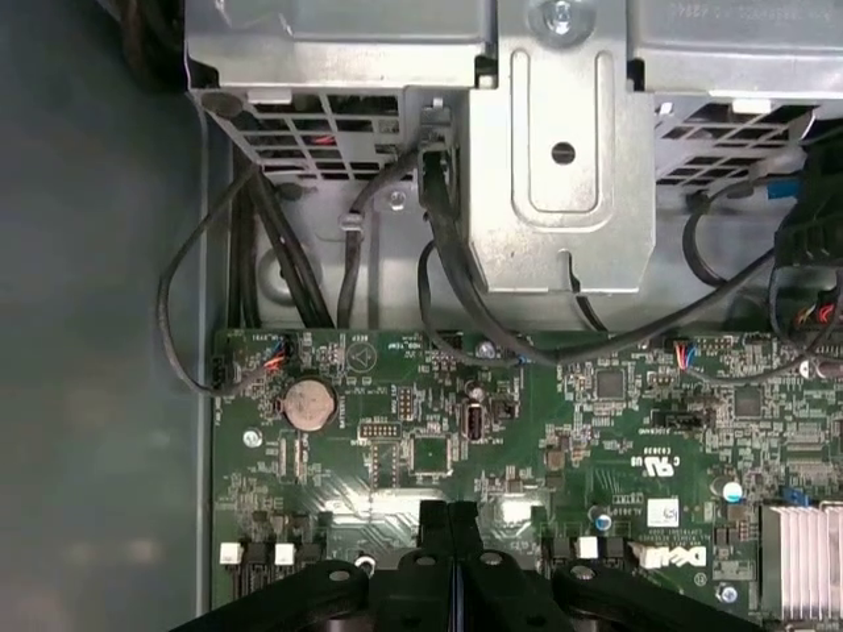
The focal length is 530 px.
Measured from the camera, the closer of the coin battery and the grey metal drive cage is the grey metal drive cage.
